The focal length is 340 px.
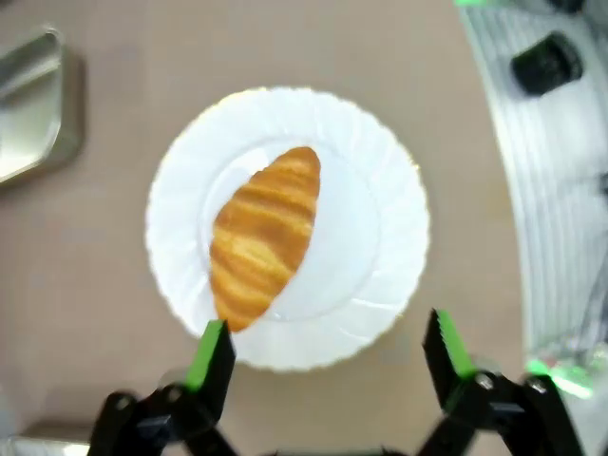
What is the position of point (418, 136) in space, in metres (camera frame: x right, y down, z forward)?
(0.100, -0.085, 0.283)

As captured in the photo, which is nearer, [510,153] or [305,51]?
[305,51]

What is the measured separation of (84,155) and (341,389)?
1.018 ft

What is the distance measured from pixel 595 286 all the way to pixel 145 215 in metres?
0.70

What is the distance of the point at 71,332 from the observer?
26.3 centimetres

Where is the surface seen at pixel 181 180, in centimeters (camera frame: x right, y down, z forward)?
(-9.6, -4.2, 25.5)

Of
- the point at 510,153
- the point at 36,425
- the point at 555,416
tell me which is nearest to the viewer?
the point at 555,416

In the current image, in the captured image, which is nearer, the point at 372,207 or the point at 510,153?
the point at 372,207

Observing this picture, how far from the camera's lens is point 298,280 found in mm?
271

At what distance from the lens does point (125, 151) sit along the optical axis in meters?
0.26

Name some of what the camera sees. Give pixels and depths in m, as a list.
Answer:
- plate [375,214]: 0.274 m

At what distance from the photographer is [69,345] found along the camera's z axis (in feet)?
0.86

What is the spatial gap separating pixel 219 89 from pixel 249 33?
61mm

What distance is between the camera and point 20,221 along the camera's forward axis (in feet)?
0.84

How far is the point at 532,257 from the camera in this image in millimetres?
448

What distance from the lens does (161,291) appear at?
0.882 ft

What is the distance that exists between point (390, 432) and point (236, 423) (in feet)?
0.48

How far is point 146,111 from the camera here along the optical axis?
10.40 inches
